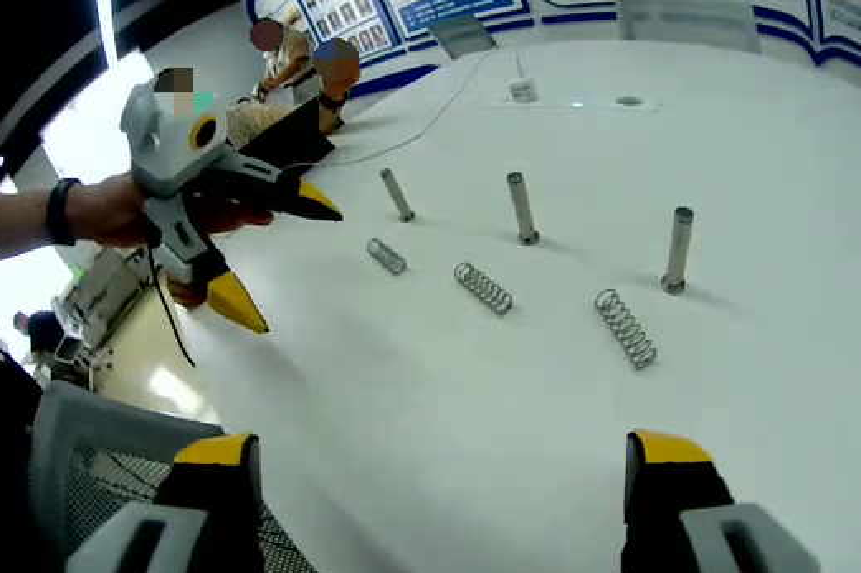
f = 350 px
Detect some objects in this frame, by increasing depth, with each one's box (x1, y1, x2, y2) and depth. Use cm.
- metal spring: [595, 289, 658, 370], 16.7 cm
- metal pin: [661, 206, 694, 294], 18.4 cm
- metal spring: [454, 261, 514, 315], 22.9 cm
- metal pin: [507, 172, 539, 246], 26.0 cm
- metal spring: [367, 238, 407, 276], 31.1 cm
- gray mesh chair: [428, 15, 497, 59], 172.3 cm

